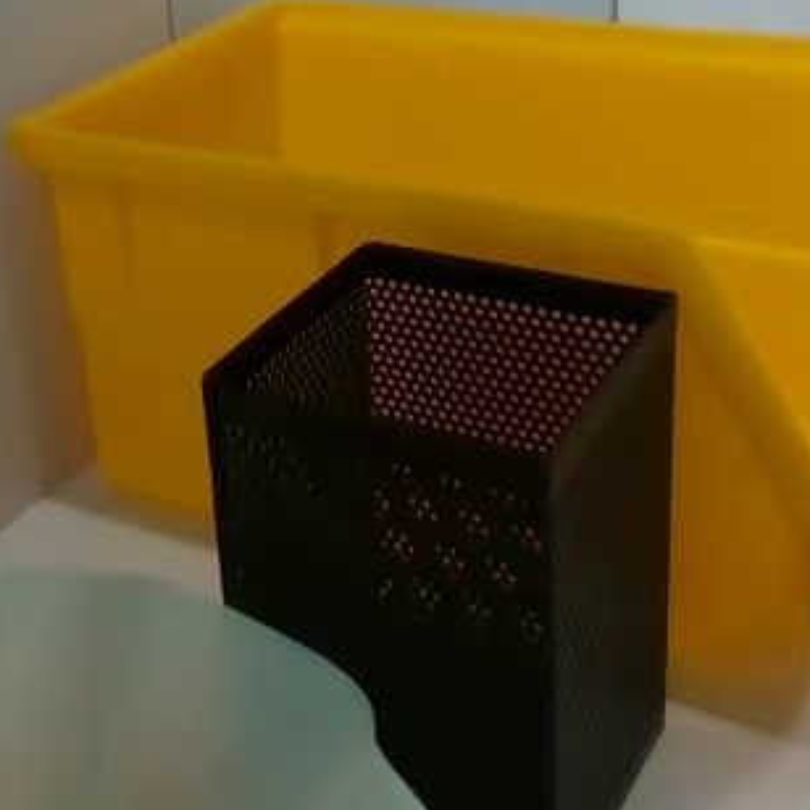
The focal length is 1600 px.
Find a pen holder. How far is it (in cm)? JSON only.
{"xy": [456, 519], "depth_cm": 28.8}
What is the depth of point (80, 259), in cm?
43.7
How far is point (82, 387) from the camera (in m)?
0.485
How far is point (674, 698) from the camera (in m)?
0.375
